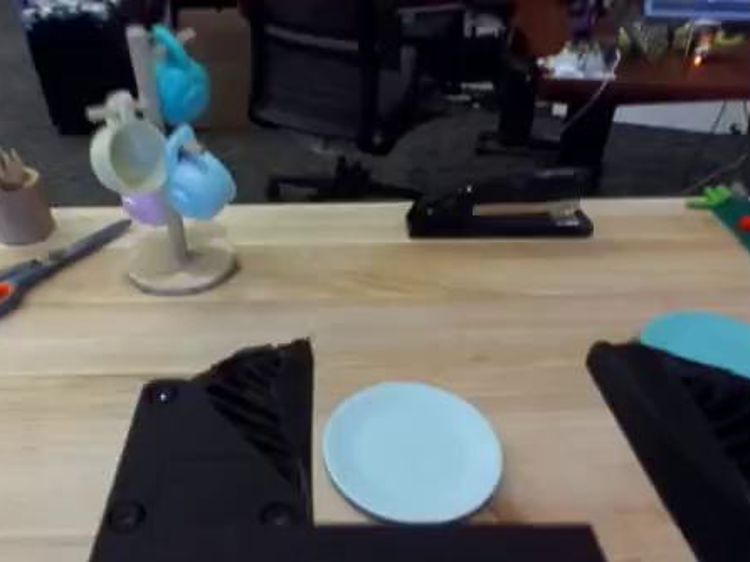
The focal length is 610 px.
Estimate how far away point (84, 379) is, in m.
0.464
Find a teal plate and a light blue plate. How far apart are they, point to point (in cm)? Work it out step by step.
Teal plate: pixel (725, 350), depth: about 47.3 cm
Light blue plate: pixel (411, 453), depth: about 39.8 cm
Difference in the image plane: about 26.3 cm
Depth difference = 47.3 - 39.8 = 7.5 cm
Total distance = sqrt(difference in the image plane^2 + depth difference^2) = sqrt(26.3^2 + 7.5^2) = 27.3 cm
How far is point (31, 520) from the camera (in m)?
0.369
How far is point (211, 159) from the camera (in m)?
0.491
